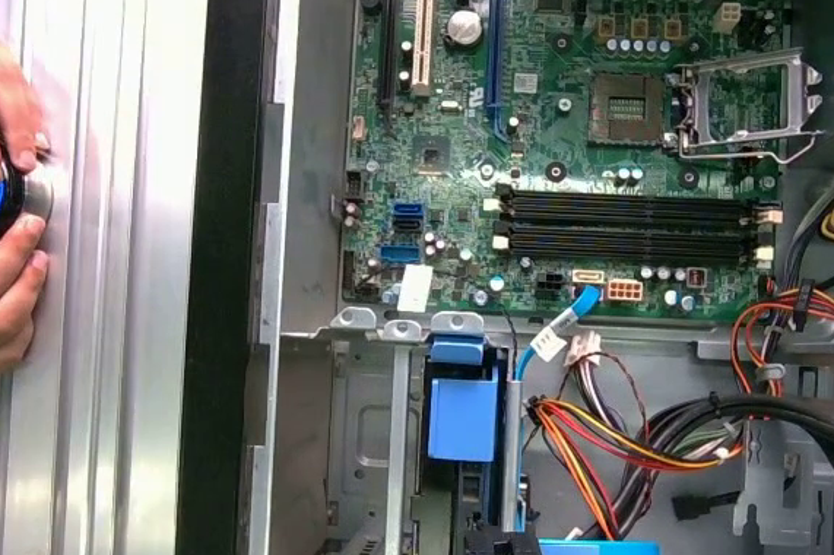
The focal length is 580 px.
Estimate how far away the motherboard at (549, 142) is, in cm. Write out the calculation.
Physical size ≈ 23.4 cm
Edge pixels: (349, 136), (773, 149)
Apparent size = √((773 − 349)² + (149 − 136)²) = 424 px
Distance from the camera = focal length × physical size ÷ apparent size = 580 × 23.4 ÷ 424 = 32.0 cm
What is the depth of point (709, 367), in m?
0.33
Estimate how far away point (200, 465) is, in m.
0.17
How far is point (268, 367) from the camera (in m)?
0.18
